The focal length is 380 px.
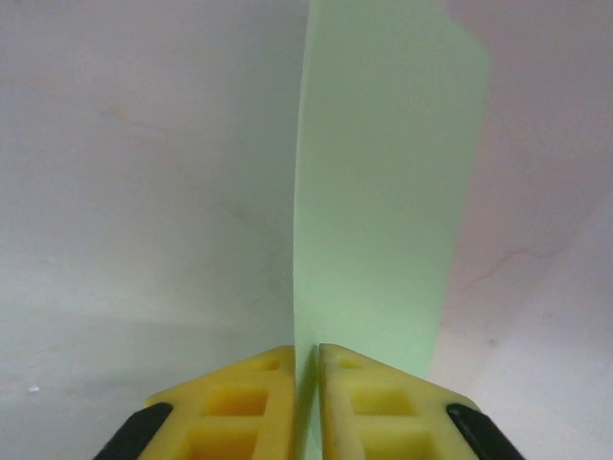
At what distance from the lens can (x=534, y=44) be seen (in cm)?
15.5

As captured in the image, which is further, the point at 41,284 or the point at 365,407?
the point at 41,284

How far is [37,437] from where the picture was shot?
105 mm

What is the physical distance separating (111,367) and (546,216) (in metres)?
0.18

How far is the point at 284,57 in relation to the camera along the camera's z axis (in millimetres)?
117

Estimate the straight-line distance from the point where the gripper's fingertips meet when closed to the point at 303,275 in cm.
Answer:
4.0

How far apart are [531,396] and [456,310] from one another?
72mm

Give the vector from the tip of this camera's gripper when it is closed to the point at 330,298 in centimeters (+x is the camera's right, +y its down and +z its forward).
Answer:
(0.8, -0.9, 4.1)

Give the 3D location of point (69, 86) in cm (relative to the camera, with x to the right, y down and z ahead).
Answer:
(-6.2, -3.7, 9.7)

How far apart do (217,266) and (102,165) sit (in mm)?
44

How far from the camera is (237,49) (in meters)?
0.11

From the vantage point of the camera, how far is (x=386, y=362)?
0.15 m

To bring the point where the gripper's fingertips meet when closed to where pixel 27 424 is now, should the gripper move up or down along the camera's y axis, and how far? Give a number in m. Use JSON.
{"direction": "down", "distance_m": 0.020}

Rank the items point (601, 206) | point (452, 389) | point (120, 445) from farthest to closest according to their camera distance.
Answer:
point (601, 206), point (452, 389), point (120, 445)

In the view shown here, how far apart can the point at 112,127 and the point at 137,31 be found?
27 mm

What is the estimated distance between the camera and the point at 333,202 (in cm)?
13.1

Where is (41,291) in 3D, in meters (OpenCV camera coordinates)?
(-0.071, 0.017, 0.101)

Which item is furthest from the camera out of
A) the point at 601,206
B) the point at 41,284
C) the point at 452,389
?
the point at 601,206

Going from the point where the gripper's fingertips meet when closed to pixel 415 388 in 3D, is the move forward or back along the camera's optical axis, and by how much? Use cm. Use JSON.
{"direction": "back", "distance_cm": 2.4}

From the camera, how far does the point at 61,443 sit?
0.352 feet

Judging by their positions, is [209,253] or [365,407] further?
[209,253]

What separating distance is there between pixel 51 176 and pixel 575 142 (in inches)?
8.16

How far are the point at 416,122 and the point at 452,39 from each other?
0.04 meters

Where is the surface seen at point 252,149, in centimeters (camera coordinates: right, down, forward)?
(-1.6, -2.5, 11.7)

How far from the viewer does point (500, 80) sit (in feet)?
0.49

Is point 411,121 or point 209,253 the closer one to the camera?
point 209,253

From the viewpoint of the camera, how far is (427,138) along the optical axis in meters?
0.14
